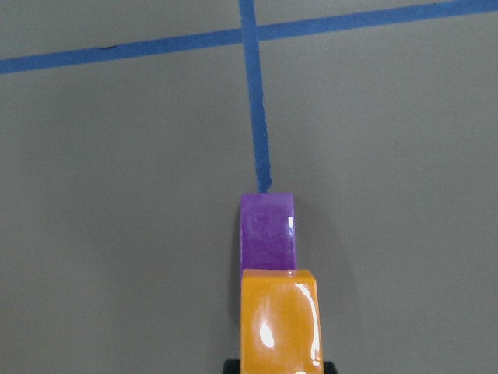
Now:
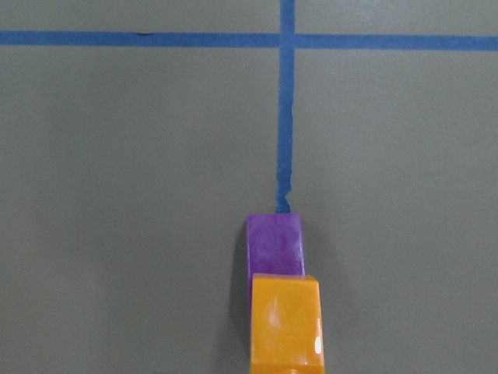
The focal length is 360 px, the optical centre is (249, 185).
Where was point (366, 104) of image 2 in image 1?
[336, 87]
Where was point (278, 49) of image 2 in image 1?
[241, 44]
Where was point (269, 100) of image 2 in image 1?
[239, 97]
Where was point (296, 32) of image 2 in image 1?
[257, 24]
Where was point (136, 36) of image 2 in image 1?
[100, 50]
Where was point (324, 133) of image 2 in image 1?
[299, 122]
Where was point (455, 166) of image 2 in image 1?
[434, 138]
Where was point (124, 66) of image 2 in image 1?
[92, 83]
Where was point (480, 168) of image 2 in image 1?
[460, 137]
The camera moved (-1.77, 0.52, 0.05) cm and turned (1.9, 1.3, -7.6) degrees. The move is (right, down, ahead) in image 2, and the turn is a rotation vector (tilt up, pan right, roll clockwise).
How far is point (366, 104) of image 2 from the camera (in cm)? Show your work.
In image 1: (336, 87)
Lens distortion: small
With the camera's turn undone = (336, 87) rotated by (-1.9, -1.3, 7.6) degrees = (338, 112)
Disparity in x = 338 - 366 = -28 px
Pixels from centre = 338 - 249 = 89 px
Depth = (focal length * move right - pixels from centre * move ahead) / disparity = (360 * (-1.77) - 89 * 0.05) / (-28) = (-637.2 - 4.45) / (-28) = -641.65 / (-28) = 22.9 cm
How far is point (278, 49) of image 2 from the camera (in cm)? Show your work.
In image 1: (241, 44)
Lens distortion: small
With the camera's turn undone = (241, 44) rotated by (-1.9, -1.3, 7.6) degrees = (251, 57)
Disparity in x = 251 - 278 = -27 px
Pixels from centre = 251 - 249 = 2 px
Depth = (focal length * move right - pixels from centre * move ahead) / disparity = (360 * (-1.77) - 2 * 0.05) / (-27) = (-637.2 - 0.1) / (-27) = -637.3 / (-27) = 23.6 cm
